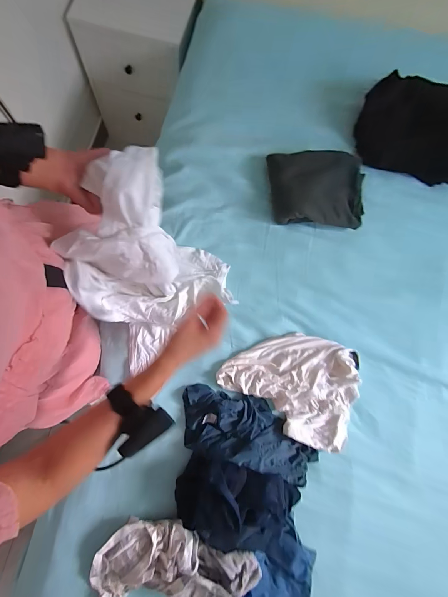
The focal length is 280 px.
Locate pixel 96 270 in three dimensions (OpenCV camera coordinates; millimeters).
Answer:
(-210, -42, 425)

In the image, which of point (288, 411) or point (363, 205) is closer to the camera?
point (288, 411)

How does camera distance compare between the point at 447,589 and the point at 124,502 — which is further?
the point at 447,589

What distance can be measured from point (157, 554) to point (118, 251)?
2.090 ft

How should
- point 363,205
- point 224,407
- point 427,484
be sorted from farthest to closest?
point 363,205 → point 427,484 → point 224,407

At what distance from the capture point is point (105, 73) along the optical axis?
1.021 metres

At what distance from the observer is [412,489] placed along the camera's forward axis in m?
0.697

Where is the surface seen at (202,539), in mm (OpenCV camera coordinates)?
(-54, 535, 583)

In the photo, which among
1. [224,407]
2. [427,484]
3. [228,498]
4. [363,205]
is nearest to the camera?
[228,498]

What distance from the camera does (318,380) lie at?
2.308ft

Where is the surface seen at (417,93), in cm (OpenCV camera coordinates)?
(52.2, -56.5, 87.6)

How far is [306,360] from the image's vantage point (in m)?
0.718

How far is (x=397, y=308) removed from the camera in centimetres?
82.7

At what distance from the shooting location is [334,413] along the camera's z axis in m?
0.694

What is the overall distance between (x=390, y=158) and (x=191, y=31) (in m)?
0.754

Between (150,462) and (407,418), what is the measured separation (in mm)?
637

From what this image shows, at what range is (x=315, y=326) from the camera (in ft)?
2.498

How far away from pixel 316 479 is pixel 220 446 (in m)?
0.259

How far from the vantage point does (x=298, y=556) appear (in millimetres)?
610

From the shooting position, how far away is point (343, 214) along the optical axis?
0.803 meters

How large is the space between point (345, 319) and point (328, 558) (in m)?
0.562

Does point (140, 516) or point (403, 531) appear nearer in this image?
point (140, 516)

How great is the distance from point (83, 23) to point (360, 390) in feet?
4.463
